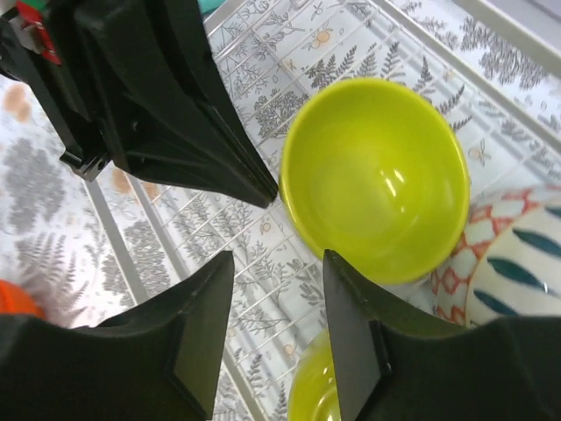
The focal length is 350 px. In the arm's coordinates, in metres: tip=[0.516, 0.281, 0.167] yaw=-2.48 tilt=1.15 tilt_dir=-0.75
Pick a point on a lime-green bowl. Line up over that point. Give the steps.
Lime-green bowl: pixel (374, 179)
Going straight down, the gripper lands at: (341, 279)
Error right in the image ≈ 0.038 m
Error up in the image ≈ 0.055 m
Image right, in the arm's axes = (cos(yaw), sin(yaw)) = (cos(-2.48), sin(-2.48)) = (-0.789, -0.614)
Image up, in the arm's axes = (-sin(yaw), cos(yaw)) = (0.614, -0.789)
Move = error right × image right + error up × image up = 0.038 × (-0.789, -0.614) + 0.055 × (0.614, -0.789) = (0.004, -0.067) m
New position = tip + move = (0.516, 0.281) + (0.004, -0.067) = (0.520, 0.214) m
Distance to move = √(0.004² + (-0.067)²) = 0.067 m
Lined up already (within 0.02 m)? 0.067 ≥ 0.02, so no
